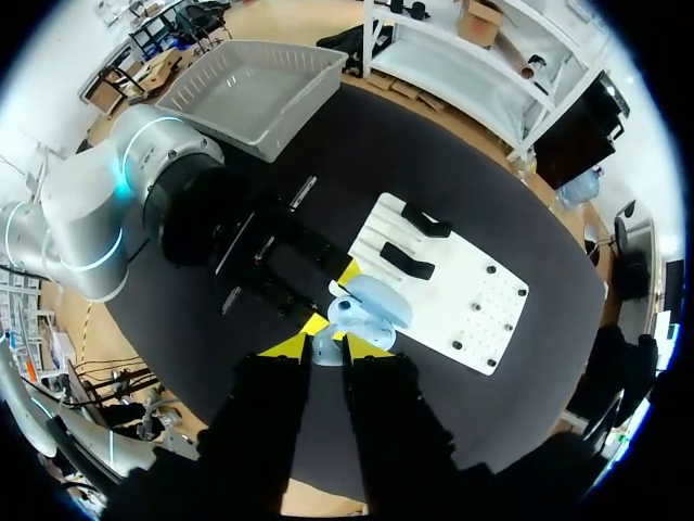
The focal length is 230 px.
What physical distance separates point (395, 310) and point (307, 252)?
0.071m

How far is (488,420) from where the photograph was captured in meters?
0.249

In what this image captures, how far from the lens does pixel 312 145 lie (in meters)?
0.336

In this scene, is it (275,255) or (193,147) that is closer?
(193,147)

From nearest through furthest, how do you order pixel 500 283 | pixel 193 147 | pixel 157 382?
pixel 193 147 < pixel 500 283 < pixel 157 382

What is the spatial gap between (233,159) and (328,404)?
0.413m

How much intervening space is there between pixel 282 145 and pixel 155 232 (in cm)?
28.2

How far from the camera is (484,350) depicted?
268mm

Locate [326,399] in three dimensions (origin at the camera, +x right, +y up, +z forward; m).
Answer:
(-0.009, -0.206, 0.276)

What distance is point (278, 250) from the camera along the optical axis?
31.0 centimetres

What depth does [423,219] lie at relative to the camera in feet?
0.924

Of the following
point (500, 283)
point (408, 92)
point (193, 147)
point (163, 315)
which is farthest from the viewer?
point (408, 92)

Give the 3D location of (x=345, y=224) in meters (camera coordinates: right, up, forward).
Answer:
(0.016, 0.040, 0.312)

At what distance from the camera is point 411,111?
0.343m

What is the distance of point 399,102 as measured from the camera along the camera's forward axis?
1182mm

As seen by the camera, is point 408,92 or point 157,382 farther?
point 408,92

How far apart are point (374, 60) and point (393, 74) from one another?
169 mm

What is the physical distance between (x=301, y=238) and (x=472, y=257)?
0.259m

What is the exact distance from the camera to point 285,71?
0.369 meters

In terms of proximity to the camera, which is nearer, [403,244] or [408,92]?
[403,244]

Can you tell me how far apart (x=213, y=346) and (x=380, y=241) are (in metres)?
0.290

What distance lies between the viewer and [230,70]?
0.383 meters

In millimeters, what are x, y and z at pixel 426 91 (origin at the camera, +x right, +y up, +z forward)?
(614, 1065, 1143)
